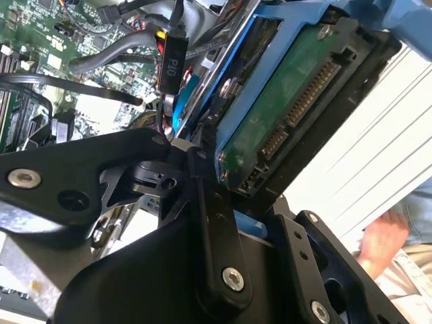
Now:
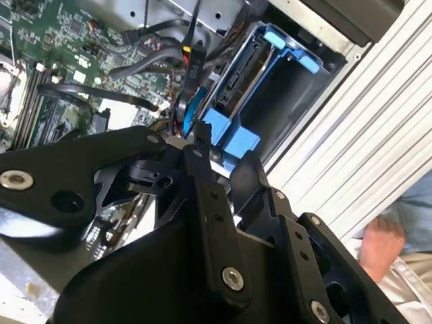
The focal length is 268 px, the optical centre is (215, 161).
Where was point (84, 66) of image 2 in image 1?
[58, 49]
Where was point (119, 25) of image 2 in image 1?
[96, 0]
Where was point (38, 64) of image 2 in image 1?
[4, 46]
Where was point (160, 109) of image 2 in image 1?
[145, 102]
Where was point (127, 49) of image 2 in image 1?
[108, 29]
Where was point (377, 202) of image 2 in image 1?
[386, 198]
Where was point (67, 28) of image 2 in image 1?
[34, 2]
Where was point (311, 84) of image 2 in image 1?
hidden
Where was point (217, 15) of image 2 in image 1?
out of view
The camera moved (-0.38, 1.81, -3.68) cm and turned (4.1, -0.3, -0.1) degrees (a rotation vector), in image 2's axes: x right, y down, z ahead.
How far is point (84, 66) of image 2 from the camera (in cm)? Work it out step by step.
Same point in image 1: (58, 49)
Lens distortion: small
Corrected for the turn = (58, 49) rotated by (-4.1, 0.3, 0.1) degrees = (64, 71)
Shift in x = 64 − 84 = -20 px
Pixels from centre = 64 − 215 = -151 px
Depth = (focal length × move right − pixels from centre × move ahead) / shift = (268 × (-0.38) − (-151) × (-3.68)) / (-20) = (-101.84 − 555.68) / (-20) = -657.52 / (-20) = 32.9 cm
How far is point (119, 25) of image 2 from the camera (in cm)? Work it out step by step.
Same point in image 1: (96, 0)
Lens distortion: small
Corrected for the turn = (96, 0) rotated by (-4.1, 0.3, 0.1) degrees = (103, 25)
Shift in x = 103 − 119 = -16 px
Pixels from centre = 103 − 215 = -112 px
Depth = (focal length × move right − pixels from centre × move ahead) / shift = (268 × (-0.38) − (-112) × (-3.68)) / (-16) = (-101.84 − 412.16) / (-16) = -514 / (-16) = 32.1 cm
